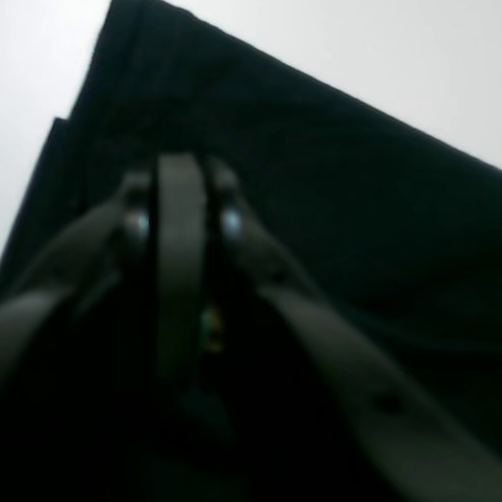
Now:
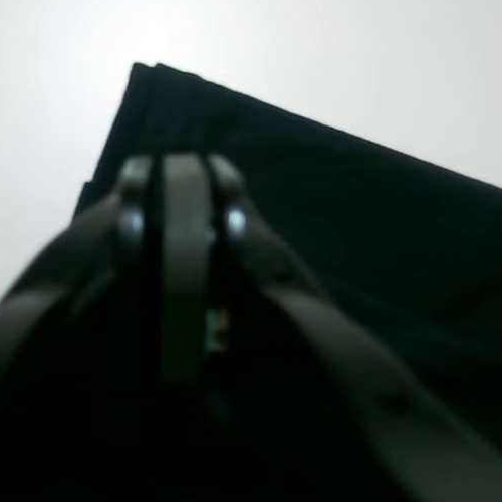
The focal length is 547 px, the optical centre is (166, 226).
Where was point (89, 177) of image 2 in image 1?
[63, 115]
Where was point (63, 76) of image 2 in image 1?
[32, 1]
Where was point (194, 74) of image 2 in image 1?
[186, 10]
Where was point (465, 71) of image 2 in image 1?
[454, 43]
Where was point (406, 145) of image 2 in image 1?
[393, 113]
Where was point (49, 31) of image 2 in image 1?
out of view
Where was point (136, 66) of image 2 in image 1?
out of view
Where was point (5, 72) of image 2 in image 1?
out of view
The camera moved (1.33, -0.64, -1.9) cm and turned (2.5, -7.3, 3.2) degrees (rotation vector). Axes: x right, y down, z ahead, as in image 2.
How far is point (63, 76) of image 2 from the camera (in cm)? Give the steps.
Match in image 1: (32, 1)
Lens distortion: small
Corrected for the turn = (32, 1) rotated by (-2.5, 7.3, -3.2) degrees = (94, 39)
Shift in y = 39 - 76 = -37 px
Pixels from centre = 39 - 226 = -187 px
Depth = (focal length * move down - pixels from centre * move ahead) / shift = (547 * (-0.64) - (-187) * (-1.9)) / (-37) = (-350.08 - 355.3) / (-37) = -705.38 / (-37) = 19.1 cm
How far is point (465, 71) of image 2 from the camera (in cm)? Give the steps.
Match in image 1: (454, 43)
Lens distortion: small
Corrected for the turn = (454, 43) rotated by (-2.5, 7.3, -3.2) degrees = (534, 37)
Shift in x = 534 - 465 = 69 px
Pixels from centre = 534 - 166 = 368 px
Depth = (focal length * move right - pixels from centre * move ahead) / shift = (547 * 1.33 - 368 * (-1.9)) / 69 = (727.51 - (-699.2)) / 69 = 1426.71 / 69 = 20.7 cm
